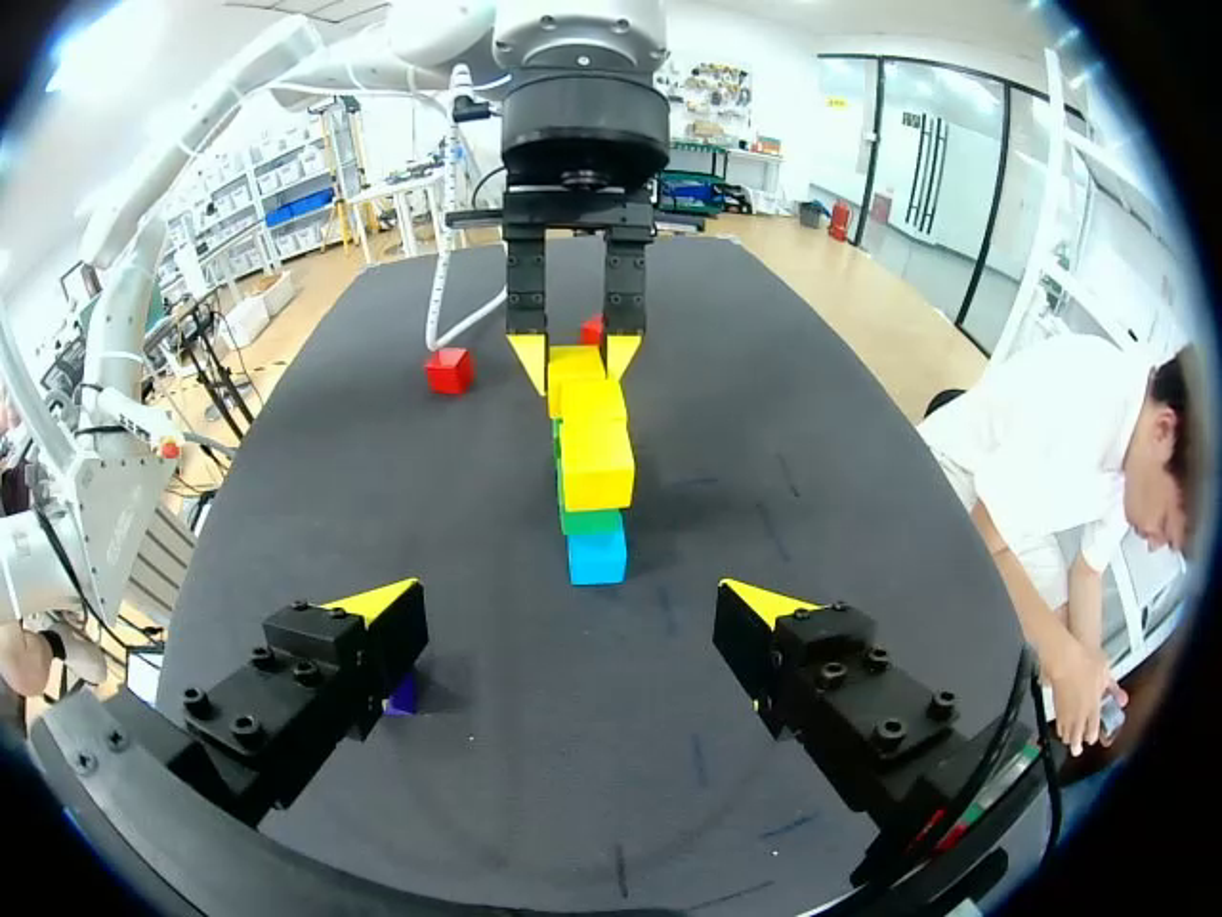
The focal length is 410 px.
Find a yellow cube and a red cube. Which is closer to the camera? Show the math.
Yellow cube: pixel (596, 449), depth ~ 17.3 cm
Red cube: pixel (451, 367), depth ~ 32.3 cm
Compare the depths: 17.3 < 32.3
Closer: yellow cube
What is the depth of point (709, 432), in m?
0.302
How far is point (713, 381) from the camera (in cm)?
34.5
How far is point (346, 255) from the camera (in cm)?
308.1
